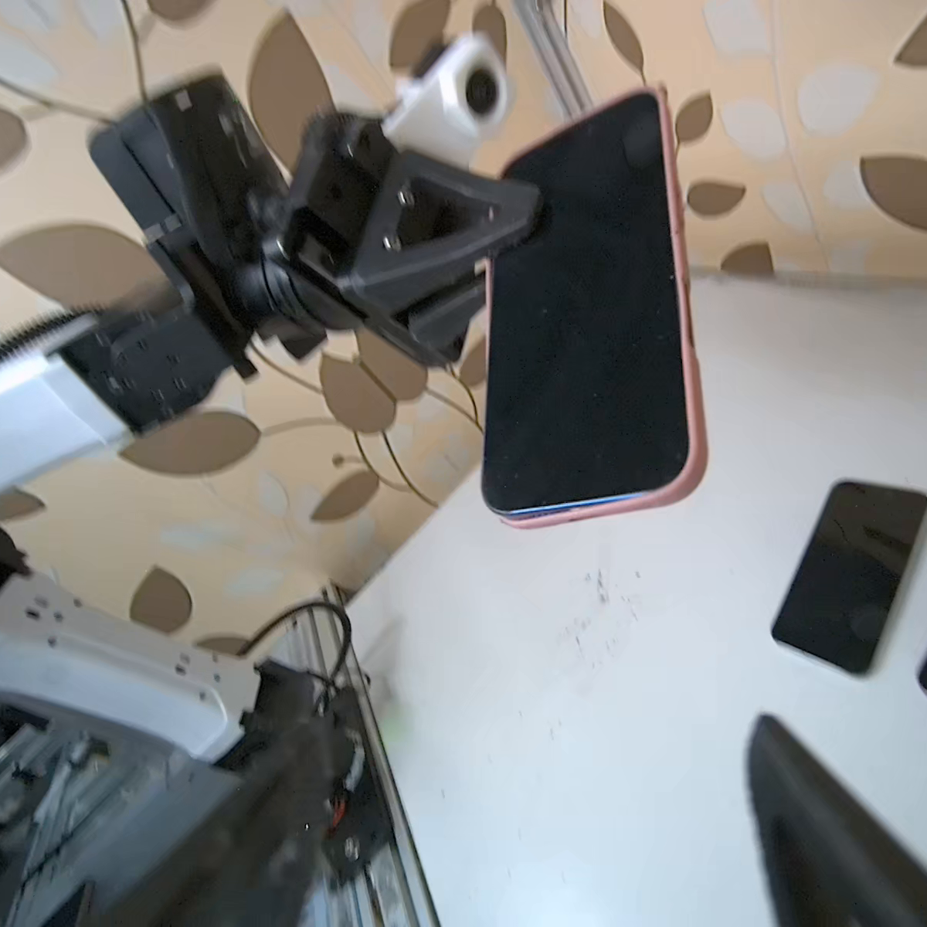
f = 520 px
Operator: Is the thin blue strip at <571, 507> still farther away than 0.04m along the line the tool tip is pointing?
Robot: Yes.
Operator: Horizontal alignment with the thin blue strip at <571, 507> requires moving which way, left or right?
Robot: Right.
